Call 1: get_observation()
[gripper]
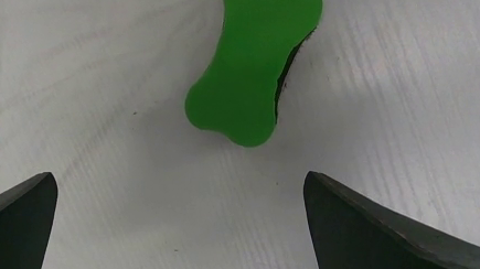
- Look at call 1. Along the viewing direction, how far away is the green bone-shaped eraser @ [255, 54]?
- Approximately 17.9cm.
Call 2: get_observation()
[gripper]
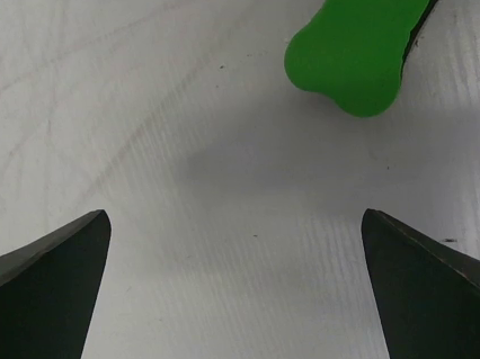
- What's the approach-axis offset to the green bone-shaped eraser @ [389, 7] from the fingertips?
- 4.7cm in the pointing direction.
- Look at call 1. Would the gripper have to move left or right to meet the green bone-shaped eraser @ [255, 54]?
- The answer is right.
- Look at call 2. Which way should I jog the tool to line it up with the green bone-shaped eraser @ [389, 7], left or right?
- I'd say right.
